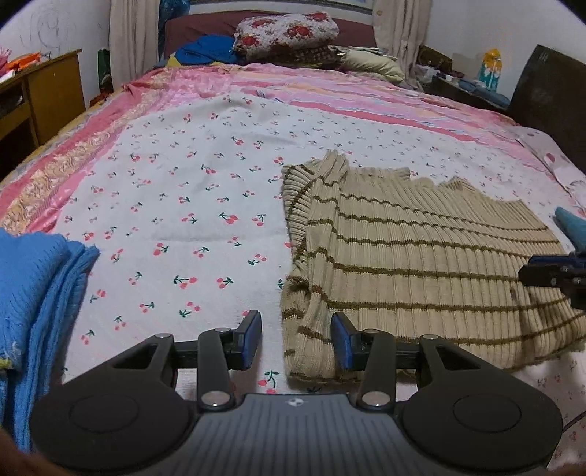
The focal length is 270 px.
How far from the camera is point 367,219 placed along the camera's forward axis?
0.748 feet

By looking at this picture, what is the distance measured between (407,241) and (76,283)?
28.0 cm

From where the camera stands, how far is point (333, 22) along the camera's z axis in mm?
1189

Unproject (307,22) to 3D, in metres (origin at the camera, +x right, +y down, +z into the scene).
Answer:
(0.068, -1.345, 1.167)

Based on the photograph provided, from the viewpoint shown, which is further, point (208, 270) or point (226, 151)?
point (226, 151)

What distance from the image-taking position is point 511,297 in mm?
189

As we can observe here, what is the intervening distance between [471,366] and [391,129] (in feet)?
1.795

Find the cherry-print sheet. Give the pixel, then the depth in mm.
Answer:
(183, 190), 275 mm

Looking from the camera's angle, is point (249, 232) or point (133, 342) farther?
point (249, 232)

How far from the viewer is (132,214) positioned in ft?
0.827

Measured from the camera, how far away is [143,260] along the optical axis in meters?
0.208

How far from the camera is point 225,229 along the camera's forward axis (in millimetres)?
240

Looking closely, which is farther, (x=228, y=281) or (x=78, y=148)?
(x=78, y=148)

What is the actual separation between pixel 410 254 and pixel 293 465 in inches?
7.42

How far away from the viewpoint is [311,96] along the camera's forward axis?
0.599 metres

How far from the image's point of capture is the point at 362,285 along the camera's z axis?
0.190 m

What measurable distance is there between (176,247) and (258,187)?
117mm

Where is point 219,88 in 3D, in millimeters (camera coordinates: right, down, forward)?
(-202, -441, 614)

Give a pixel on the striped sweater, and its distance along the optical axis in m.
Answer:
(421, 264), 0.197 m
